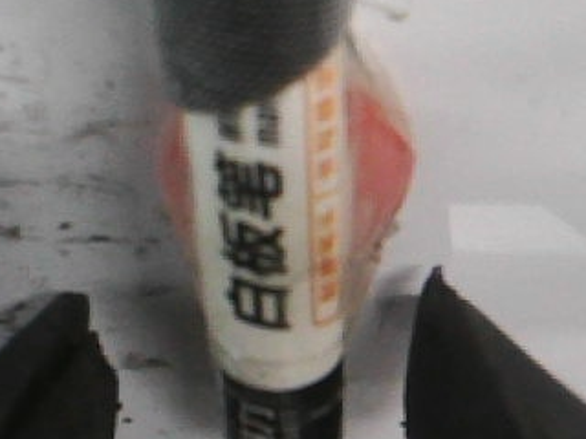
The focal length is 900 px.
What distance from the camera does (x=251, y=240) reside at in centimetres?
8.8

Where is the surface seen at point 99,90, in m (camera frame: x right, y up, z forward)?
(-0.023, 0.015, 0.105)

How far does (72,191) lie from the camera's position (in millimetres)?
113

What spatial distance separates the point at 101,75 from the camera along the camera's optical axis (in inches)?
4.08

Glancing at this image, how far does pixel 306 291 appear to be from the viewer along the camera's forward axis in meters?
0.091

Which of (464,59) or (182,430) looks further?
(182,430)

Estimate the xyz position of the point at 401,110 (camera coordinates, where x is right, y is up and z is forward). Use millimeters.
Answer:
(13, 13, 105)

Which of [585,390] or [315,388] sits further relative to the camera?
[585,390]

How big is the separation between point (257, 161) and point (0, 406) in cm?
3.5

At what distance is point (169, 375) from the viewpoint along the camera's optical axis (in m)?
0.132

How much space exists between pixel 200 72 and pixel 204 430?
7.5 cm

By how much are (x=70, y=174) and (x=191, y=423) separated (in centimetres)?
4.6

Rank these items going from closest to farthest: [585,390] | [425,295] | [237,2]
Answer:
[237,2] → [425,295] → [585,390]

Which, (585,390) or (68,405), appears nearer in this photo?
(68,405)

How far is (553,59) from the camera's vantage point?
0.105 meters

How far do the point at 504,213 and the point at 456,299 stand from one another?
0.041 ft

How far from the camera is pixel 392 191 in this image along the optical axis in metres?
0.100

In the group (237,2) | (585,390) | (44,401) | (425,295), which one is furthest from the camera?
(585,390)

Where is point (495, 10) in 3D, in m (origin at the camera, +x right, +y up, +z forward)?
(0.023, 0.024, 0.101)

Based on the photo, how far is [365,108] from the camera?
92 mm

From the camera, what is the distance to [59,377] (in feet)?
0.328
